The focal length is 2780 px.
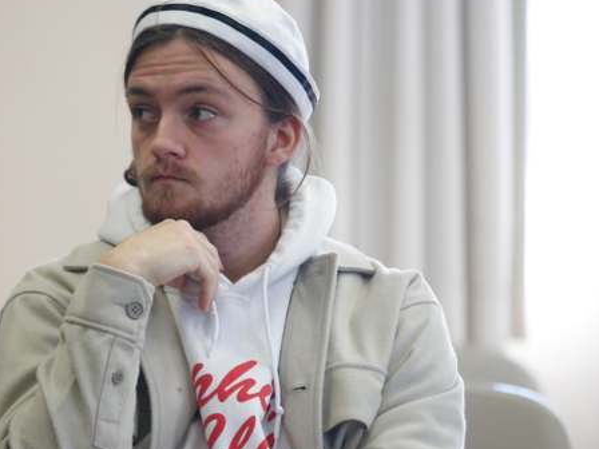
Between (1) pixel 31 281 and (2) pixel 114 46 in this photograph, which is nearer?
(1) pixel 31 281

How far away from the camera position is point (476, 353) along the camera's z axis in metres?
6.47

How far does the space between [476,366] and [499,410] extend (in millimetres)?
2267

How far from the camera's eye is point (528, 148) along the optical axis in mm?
7913

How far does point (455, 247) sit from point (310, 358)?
425 cm

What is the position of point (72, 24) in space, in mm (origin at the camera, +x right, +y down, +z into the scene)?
(-639, -564, 7838)

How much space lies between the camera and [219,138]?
355cm

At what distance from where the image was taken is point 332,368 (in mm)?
3462

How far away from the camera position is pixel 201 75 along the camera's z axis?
350 centimetres

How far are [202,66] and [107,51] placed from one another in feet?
14.4

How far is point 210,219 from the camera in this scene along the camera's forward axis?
358 centimetres

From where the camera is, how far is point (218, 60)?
139 inches

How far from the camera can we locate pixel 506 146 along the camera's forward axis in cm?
781

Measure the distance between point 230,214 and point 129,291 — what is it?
15.7 inches

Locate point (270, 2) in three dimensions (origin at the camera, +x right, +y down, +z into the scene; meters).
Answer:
(-0.04, -0.29, 3.64)

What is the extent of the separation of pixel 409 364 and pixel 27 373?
48 centimetres

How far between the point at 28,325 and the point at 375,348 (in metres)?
0.44

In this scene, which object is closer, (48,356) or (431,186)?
(48,356)

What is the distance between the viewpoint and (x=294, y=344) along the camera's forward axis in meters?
3.54

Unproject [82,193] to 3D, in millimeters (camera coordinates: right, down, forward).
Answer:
(-613, -89, 7834)
